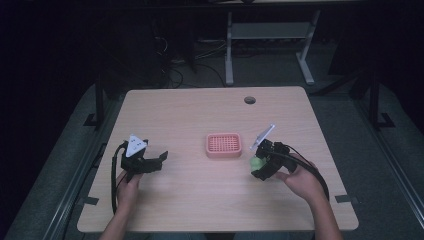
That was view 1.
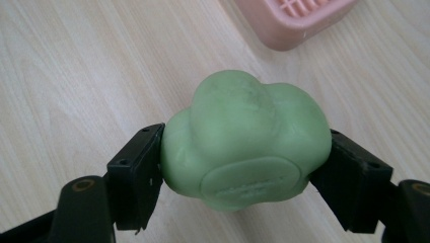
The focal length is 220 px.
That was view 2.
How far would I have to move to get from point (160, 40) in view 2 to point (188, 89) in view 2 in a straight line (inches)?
approximately 1.7 inches

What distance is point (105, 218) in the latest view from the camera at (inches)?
approximately 2.0 inches

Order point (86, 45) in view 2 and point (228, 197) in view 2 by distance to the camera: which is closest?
point (228, 197) in view 2

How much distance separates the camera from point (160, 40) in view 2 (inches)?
approximately 6.8 inches

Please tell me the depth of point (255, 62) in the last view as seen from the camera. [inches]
approximately 6.9 inches

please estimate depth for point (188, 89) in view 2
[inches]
approximately 6.7 inches

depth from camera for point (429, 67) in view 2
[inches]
approximately 7.2 inches

